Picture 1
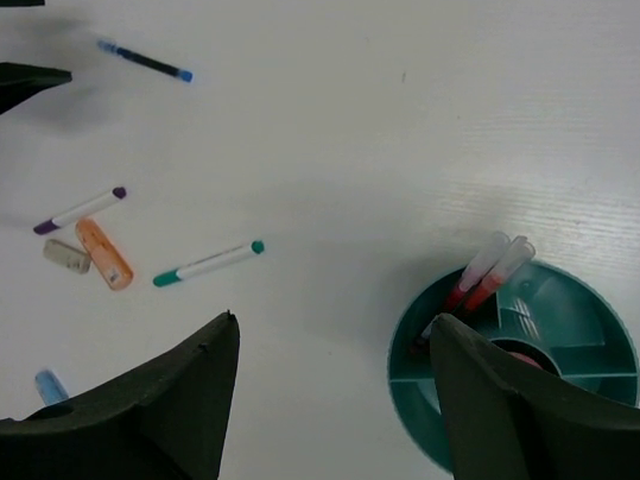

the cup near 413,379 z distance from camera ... 0.294 m
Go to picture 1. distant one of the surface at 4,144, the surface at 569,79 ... The surface at 4,144
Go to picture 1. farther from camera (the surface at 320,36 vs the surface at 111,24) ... The surface at 111,24
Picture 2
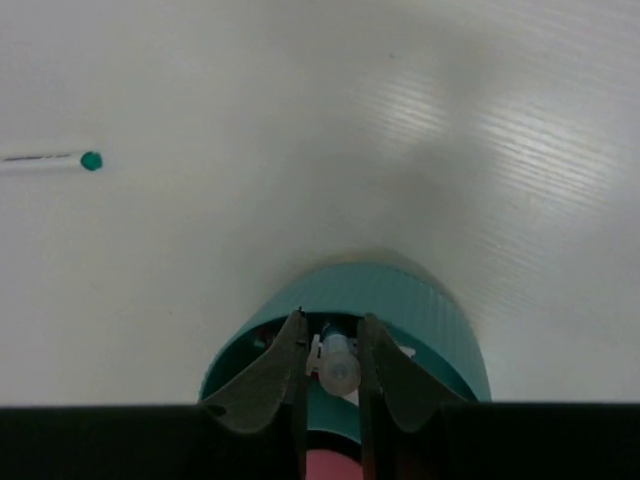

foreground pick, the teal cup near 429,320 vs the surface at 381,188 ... The teal cup near 429,320
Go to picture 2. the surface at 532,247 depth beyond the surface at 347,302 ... 0.054 m
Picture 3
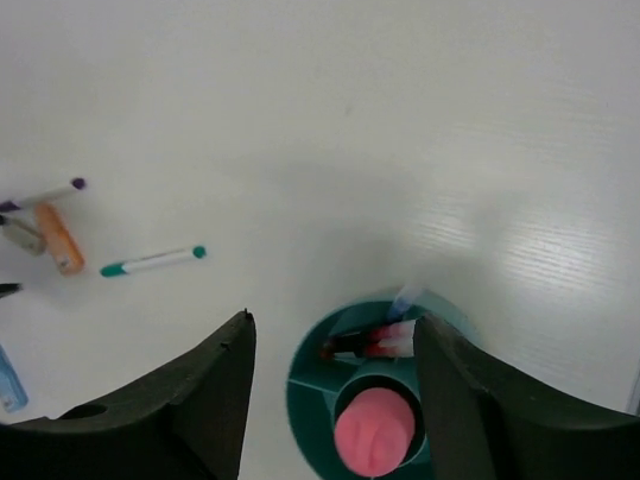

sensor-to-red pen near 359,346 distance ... 0.335 m
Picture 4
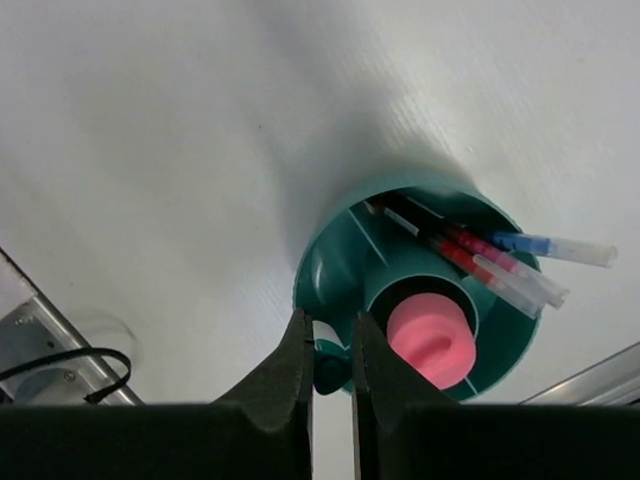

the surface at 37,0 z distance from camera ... 0.335 m
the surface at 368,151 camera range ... 0.343 m
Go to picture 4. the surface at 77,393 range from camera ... 0.397 m
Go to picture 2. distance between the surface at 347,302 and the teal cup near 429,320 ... 0.043 m
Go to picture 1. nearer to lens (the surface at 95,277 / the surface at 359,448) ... The surface at 359,448
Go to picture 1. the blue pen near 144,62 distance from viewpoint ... 0.471 m
